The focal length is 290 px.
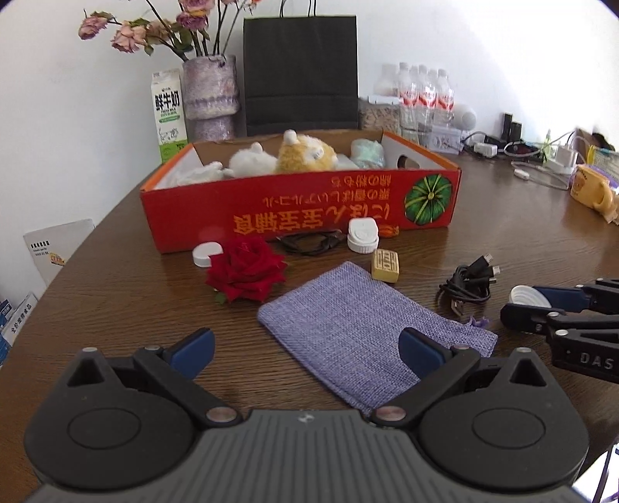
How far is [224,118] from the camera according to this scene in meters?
0.595

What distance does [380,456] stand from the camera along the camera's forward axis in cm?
4.5

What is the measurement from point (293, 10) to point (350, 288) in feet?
2.353

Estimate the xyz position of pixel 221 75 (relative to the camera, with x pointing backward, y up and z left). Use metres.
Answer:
(-0.525, 0.404, 0.189)

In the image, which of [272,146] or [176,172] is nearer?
[176,172]

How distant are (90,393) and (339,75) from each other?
2.233ft

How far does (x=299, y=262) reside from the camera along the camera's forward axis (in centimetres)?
26.3

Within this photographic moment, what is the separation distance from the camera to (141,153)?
69.3 centimetres

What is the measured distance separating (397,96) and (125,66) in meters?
0.748

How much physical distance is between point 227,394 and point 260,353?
0.118 ft

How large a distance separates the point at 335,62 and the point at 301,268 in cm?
53.0

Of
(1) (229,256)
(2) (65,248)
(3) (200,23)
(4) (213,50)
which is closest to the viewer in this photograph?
(1) (229,256)

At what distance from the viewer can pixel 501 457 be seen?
3.7cm

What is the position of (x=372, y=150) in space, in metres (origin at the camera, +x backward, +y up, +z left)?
(-0.410, 0.164, -0.099)

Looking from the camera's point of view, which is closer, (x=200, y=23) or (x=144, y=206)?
(x=144, y=206)

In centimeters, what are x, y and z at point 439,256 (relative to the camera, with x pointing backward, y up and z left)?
(-26.3, 0.2, -13.0)

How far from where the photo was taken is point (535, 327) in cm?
14.5

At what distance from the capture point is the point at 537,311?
14.4 cm

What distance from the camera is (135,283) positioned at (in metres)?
0.243

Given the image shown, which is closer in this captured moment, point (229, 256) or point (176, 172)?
point (229, 256)

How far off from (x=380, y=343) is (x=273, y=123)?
0.572 metres

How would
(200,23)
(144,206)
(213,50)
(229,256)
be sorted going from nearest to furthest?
(229,256) < (144,206) < (200,23) < (213,50)

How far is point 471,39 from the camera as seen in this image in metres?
0.576
